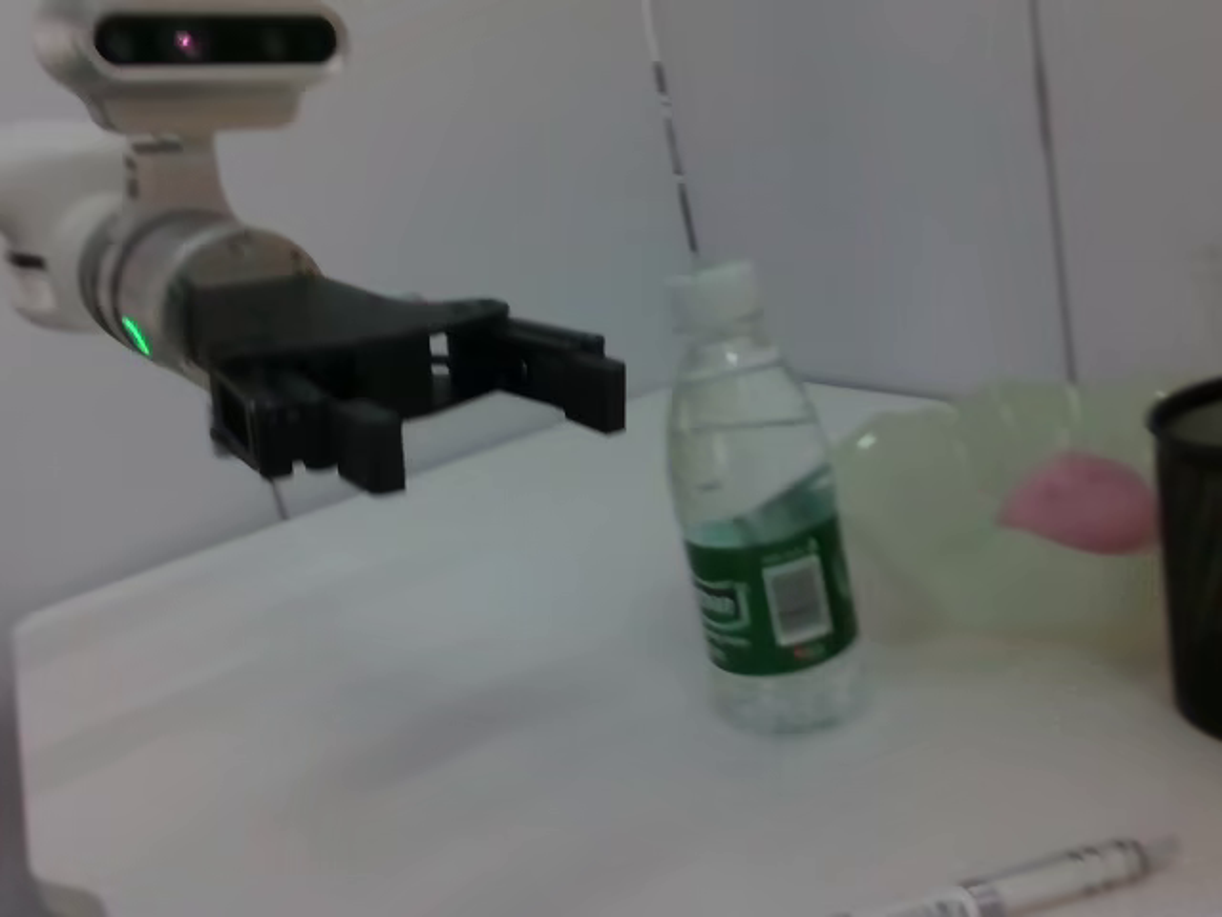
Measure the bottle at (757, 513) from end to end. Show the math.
Real size: about 17.2 cm
Endpoints: (717, 268), (793, 730)
Apparent size = sqrt((793 - 717)^2 + (730 - 268)^2) = 468 px
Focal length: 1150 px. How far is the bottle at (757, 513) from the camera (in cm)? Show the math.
Depth = focal length * real size / apparent size = 1150 * 17.2 / 468 = 42.3 cm
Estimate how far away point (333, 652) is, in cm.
61.0
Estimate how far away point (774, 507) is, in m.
0.405
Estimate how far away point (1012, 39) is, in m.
0.664
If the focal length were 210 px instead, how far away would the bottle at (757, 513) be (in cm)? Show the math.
Depth = focal length * real size / apparent size = 210 * 17.2 / 468 = 7.7 cm
